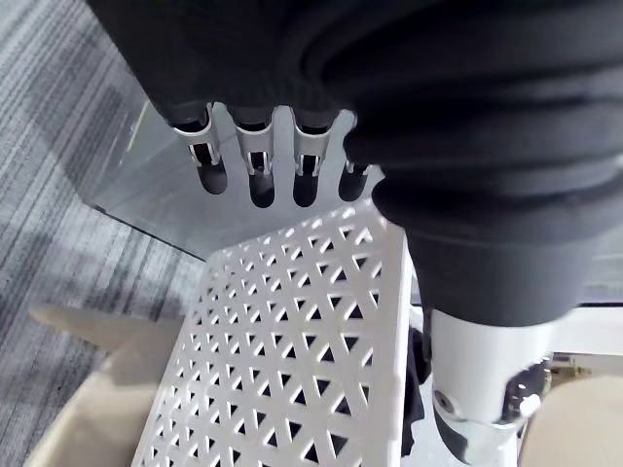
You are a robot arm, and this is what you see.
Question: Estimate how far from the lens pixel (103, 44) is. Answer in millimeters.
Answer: 538 millimetres

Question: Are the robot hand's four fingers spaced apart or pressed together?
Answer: spaced apart

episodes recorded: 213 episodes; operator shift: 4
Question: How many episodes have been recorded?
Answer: 213 episodes have been recorded.

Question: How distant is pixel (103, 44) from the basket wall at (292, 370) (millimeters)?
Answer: 687 millimetres

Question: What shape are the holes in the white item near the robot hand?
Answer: triangles

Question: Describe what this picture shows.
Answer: A black robot hand with silver and black fingers is close to a white perforated basket, with a grey surface and streaked grey flooring behind it.

